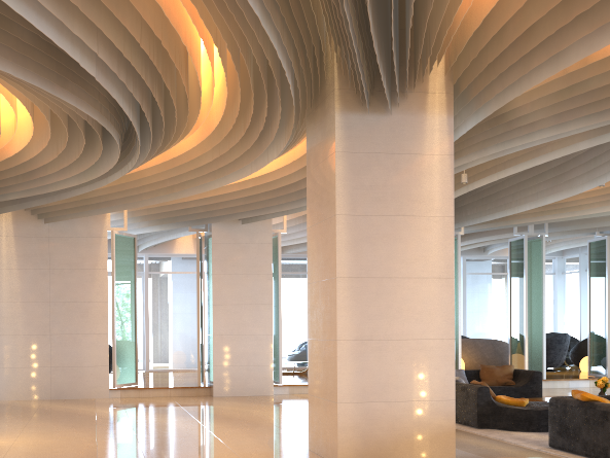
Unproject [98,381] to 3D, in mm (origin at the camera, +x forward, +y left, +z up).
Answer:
(17980, 4157, -3041)

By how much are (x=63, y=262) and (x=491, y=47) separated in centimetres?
1178

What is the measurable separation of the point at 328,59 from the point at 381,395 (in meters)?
3.46

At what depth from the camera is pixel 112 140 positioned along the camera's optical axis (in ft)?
39.4

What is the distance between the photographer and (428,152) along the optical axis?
9482 millimetres

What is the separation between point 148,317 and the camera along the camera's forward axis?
25410mm

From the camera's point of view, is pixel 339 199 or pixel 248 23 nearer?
pixel 248 23

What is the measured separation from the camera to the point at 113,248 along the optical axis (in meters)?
18.4

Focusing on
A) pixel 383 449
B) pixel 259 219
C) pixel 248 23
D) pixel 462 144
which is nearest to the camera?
pixel 248 23

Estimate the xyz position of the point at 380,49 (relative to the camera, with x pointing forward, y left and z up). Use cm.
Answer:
(782, -62, 147)

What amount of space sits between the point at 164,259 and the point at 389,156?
56.8ft

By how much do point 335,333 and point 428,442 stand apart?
4.81 feet

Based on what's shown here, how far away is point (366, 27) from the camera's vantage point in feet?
25.9

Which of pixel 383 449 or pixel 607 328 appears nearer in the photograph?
pixel 383 449

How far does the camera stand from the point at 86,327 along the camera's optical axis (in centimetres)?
1806

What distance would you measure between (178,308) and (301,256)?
3906 millimetres

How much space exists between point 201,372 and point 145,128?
8.38 metres

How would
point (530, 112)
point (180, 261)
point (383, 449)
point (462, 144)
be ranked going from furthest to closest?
point (180, 261), point (462, 144), point (530, 112), point (383, 449)

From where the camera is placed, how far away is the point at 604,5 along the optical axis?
7.04 meters

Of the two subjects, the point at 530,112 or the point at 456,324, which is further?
the point at 456,324

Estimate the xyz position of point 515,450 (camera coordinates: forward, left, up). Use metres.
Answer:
(10.02, -2.35, -2.45)

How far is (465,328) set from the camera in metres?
27.5

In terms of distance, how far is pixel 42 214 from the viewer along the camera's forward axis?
17.9 metres
